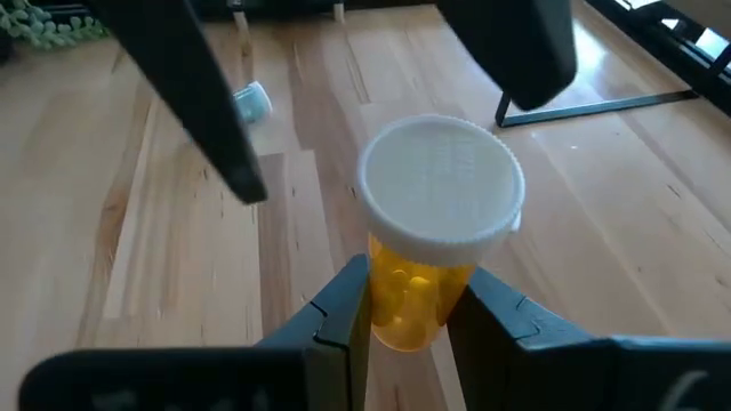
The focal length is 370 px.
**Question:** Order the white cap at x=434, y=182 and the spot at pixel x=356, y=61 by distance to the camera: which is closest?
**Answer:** The white cap at x=434, y=182 is in front.

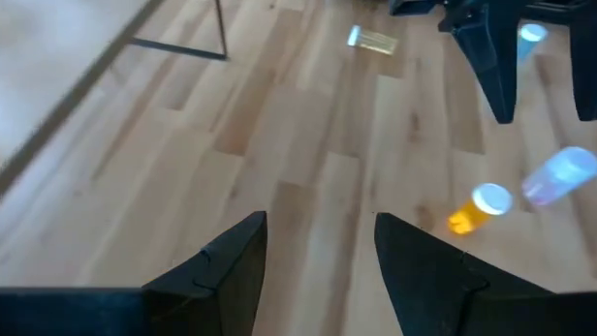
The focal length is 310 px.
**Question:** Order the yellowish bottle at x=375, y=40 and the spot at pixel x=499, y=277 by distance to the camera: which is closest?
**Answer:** The spot at pixel x=499, y=277 is in front.

